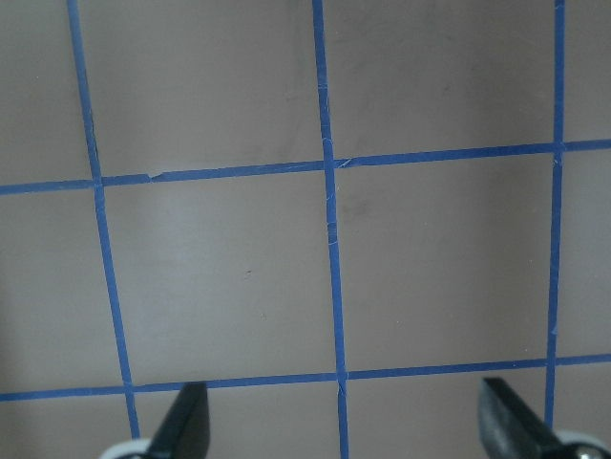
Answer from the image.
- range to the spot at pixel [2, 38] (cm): 44.3
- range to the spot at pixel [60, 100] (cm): 45.3
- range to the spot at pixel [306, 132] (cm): 45.8
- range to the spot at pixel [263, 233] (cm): 47.7
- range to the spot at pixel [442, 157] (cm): 46.1
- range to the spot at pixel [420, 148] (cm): 46.0
